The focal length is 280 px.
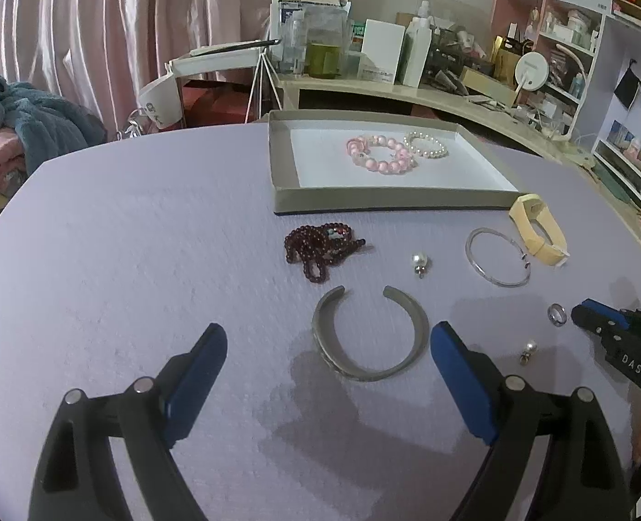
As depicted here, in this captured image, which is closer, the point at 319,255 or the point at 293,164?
the point at 319,255

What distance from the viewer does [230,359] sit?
14.7 cm

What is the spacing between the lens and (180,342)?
0.15 meters

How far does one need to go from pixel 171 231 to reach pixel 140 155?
0.18 metres

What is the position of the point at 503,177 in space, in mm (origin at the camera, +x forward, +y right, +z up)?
(303, 242, 109)

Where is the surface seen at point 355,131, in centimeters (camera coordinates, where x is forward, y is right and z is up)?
(35.2, 4.6, 17.4)

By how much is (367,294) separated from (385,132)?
27.8 centimetres

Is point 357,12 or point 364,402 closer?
point 364,402

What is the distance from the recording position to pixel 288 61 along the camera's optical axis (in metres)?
0.57

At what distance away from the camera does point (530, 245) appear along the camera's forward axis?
8.71 inches

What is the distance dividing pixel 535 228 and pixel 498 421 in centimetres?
29.6

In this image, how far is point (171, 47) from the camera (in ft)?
2.12

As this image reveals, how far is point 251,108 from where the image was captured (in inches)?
22.68

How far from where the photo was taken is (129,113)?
753mm

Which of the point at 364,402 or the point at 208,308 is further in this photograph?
the point at 208,308

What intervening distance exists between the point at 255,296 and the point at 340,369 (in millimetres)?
71

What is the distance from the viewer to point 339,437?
0.403 feet
